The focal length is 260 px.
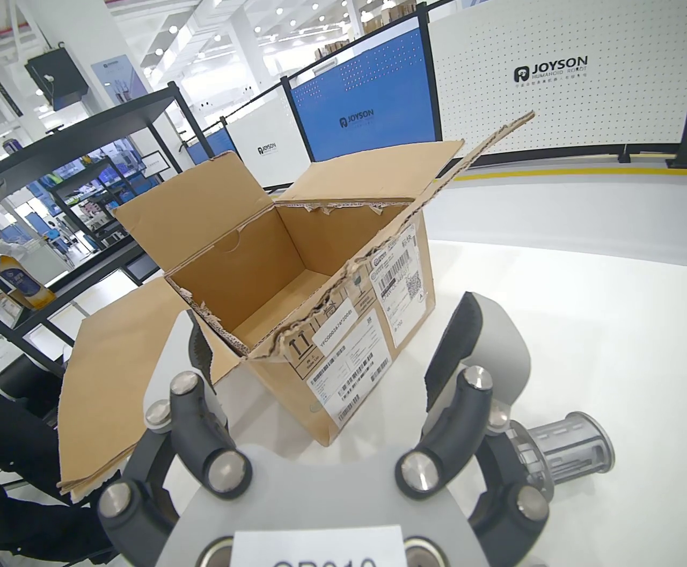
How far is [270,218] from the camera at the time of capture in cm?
48.5

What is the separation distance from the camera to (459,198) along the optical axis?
1.804 metres

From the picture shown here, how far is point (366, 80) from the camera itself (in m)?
2.082

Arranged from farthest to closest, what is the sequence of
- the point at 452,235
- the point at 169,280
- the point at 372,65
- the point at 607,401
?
1. the point at 372,65
2. the point at 452,235
3. the point at 169,280
4. the point at 607,401

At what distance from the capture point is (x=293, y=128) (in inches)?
107.81

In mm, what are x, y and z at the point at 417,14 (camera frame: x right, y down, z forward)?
(585, -1879, 1618)

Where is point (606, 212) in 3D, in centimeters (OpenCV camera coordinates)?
(137.8, -37.9, 119.4)

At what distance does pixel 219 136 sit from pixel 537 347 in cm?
417.4

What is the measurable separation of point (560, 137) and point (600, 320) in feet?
6.891

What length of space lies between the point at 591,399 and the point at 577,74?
216.4 centimetres

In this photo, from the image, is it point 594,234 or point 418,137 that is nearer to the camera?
point 594,234

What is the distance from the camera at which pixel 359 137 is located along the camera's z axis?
2.460 m

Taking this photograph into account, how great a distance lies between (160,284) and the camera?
363 mm

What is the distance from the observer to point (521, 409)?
24.0 centimetres

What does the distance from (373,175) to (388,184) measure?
0.158ft

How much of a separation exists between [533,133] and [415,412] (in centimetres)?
227.3

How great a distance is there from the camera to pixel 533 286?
33.8cm

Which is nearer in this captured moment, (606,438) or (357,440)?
(606,438)

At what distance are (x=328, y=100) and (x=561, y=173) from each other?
6.579 feet

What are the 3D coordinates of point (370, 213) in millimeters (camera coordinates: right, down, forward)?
(48, -94, 339)

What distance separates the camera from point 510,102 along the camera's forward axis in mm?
1653

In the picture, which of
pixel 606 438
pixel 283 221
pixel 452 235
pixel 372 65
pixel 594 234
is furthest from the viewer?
pixel 372 65

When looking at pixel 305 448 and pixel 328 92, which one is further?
pixel 328 92
